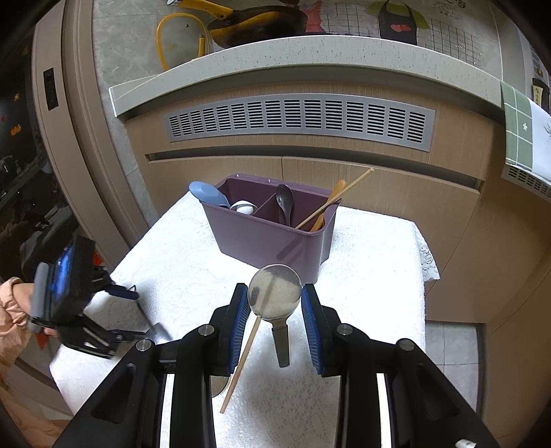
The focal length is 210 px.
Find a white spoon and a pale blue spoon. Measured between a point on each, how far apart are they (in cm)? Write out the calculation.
White spoon: pixel (243, 207), depth ~ 26.0 cm
Pale blue spoon: pixel (206, 195), depth ~ 28.7 cm
Gap in the image plane ~ 6.2 cm
Depth gap = 28.7 - 26.0 = 2.7 cm
Straight-line distance = sqrt(gap in the image plane**2 + depth gap**2) = sqrt(6.2**2 + 2.7**2) = 6.8 cm
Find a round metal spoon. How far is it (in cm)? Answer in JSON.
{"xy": [274, 293], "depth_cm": 12.7}
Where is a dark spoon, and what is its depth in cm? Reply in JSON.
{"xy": [284, 203], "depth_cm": 29.8}
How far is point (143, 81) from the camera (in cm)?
45.3
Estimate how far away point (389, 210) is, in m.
0.388
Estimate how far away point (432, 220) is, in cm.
35.5
